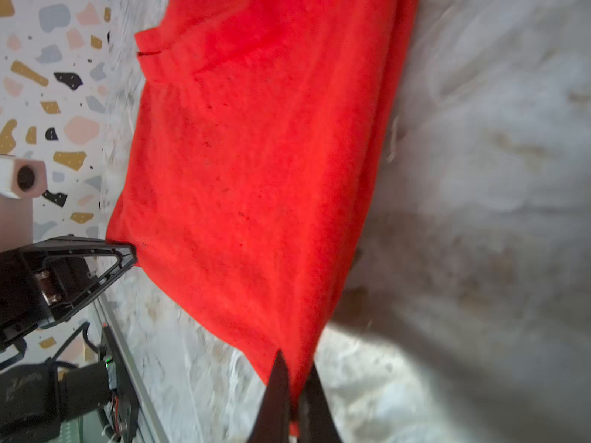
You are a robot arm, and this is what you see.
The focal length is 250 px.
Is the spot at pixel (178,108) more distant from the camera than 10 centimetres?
yep

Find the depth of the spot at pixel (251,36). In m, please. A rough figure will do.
0.14 metres

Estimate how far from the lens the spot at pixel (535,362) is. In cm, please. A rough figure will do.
8 centimetres

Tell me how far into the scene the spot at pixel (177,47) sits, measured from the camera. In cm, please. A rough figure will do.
18 centimetres

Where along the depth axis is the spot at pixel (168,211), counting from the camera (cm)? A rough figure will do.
20 centimetres

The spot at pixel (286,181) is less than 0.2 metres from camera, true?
yep

